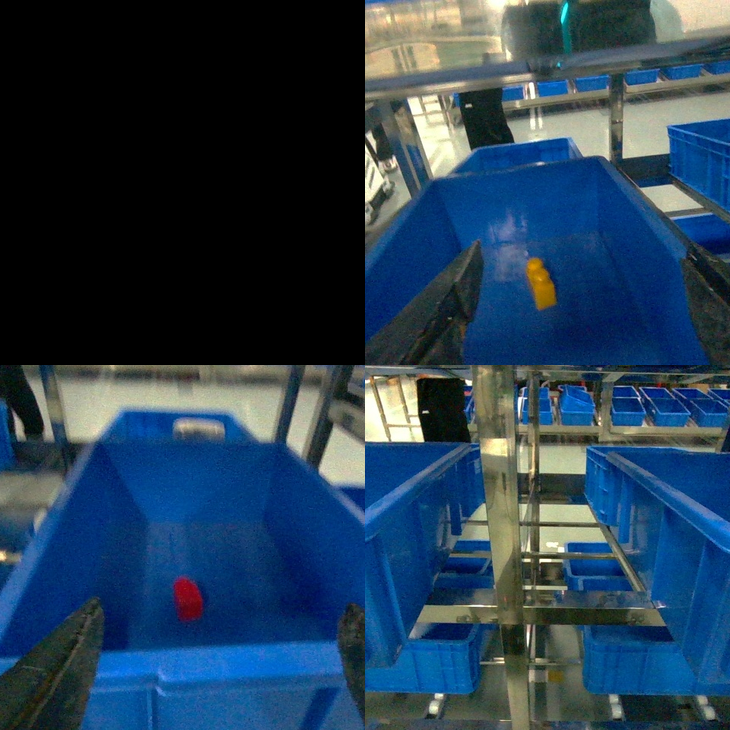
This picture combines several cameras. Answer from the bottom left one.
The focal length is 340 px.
Input: Ignoring left-right and up-down, how far ahead of the fingers along the gripper's axis is the red block at (187, 599)?
1) 27 centimetres 2) 122 centimetres 3) 13 centimetres 4) 57 centimetres
Output: 1)
Input: Is the gripper currently to the right of the red block at (187, 599), so that it must move left?
1) No 2) Yes
Output: 2)
